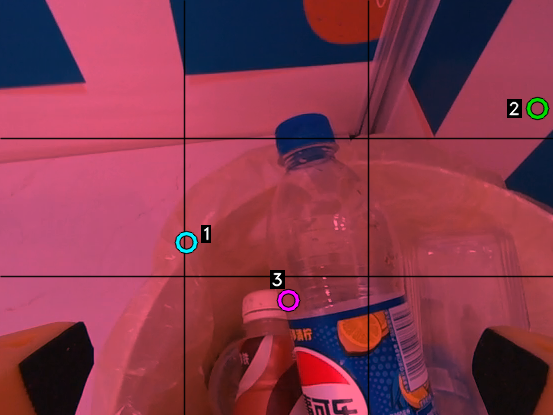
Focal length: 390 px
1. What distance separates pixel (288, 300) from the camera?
17.9 cm
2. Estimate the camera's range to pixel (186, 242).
18.8 cm
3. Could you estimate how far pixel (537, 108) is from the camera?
30.7 cm
